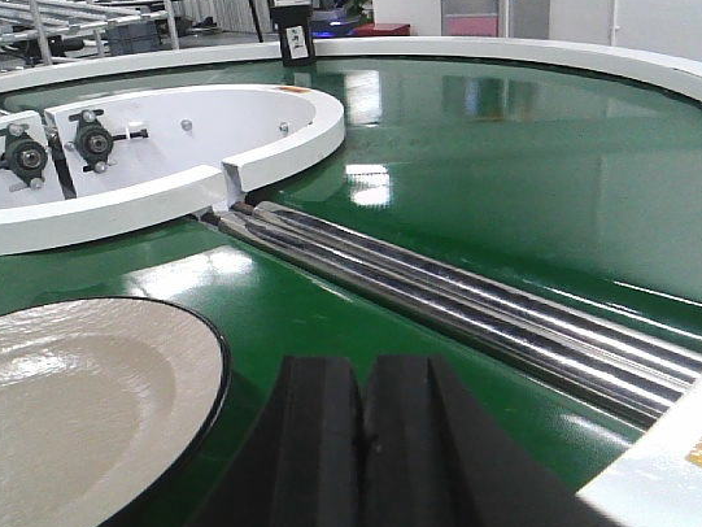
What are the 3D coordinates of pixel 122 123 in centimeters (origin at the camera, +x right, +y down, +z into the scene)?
(-38.5, -23.6, 108.1)

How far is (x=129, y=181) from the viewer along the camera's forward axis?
1117 millimetres

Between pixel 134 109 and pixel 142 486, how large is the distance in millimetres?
926

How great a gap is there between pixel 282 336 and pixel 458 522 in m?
0.371

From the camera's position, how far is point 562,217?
58.7 centimetres

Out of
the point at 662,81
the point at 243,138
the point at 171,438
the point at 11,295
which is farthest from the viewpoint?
the point at 243,138

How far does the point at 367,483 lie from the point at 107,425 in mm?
289

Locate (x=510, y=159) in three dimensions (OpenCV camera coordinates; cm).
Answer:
(18.5, -12.1, 73.9)

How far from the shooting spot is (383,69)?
1.303 meters

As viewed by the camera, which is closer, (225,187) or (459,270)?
(459,270)

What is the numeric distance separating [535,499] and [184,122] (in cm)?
110.7

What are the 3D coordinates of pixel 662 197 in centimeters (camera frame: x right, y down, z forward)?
(29.2, -6.2, 60.0)

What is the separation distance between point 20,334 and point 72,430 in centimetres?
9.4

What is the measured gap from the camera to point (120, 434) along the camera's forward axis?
13.13 inches

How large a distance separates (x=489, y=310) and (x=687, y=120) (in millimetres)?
521

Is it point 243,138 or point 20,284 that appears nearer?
point 20,284

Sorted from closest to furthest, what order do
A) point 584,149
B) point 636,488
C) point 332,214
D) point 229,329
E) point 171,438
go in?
point 636,488
point 171,438
point 229,329
point 332,214
point 584,149

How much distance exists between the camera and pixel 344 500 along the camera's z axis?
82 millimetres

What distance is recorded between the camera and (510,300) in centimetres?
46.8

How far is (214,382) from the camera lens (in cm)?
32.9

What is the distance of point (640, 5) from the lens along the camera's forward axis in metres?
2.819

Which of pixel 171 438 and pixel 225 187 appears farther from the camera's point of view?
pixel 225 187

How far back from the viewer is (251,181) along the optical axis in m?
0.692
